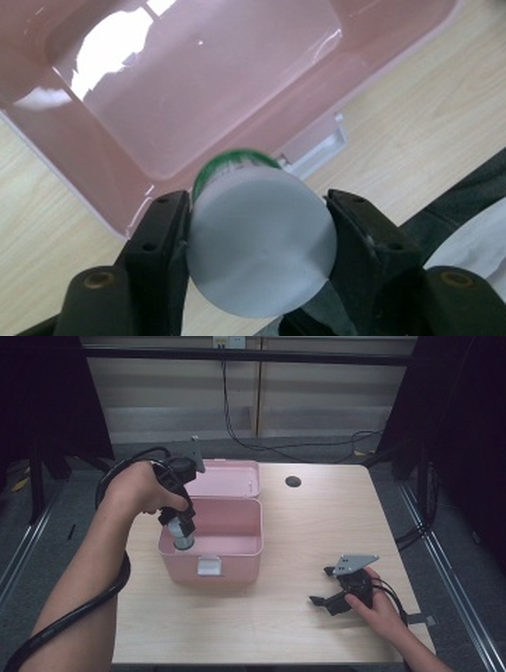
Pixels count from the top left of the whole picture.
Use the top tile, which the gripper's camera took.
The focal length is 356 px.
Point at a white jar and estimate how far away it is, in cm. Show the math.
Position in the image: (260, 245)
Edge pixels: (190, 228), (336, 240)
Size in pixels = sqrt((336 - 190)**2 + (240 - 228)**2) = 146 px
Physical size ~ 3.8 cm
Distance from the camera = focal length * physical size / size in pixels = 356 * 3.8 / 146 = 9.3 cm
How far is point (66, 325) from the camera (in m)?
0.06
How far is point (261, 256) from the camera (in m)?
0.09
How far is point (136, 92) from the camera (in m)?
0.28
